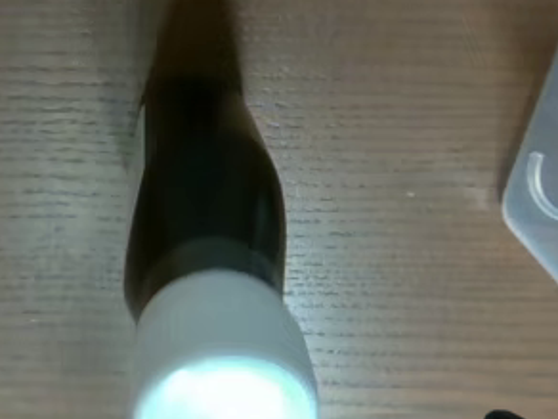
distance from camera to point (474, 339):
10 in
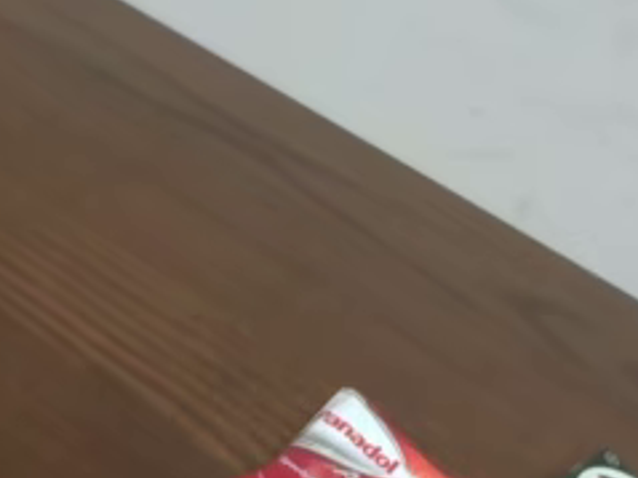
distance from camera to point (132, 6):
27 in
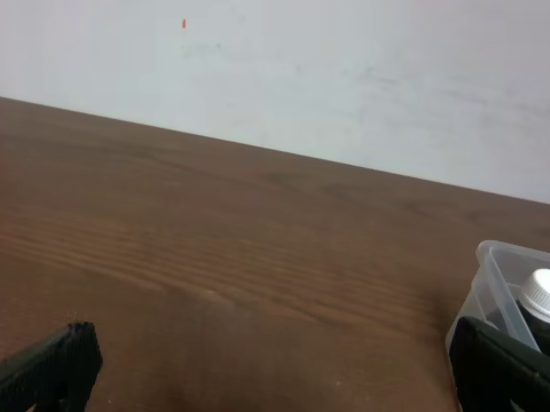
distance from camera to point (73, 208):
16 in
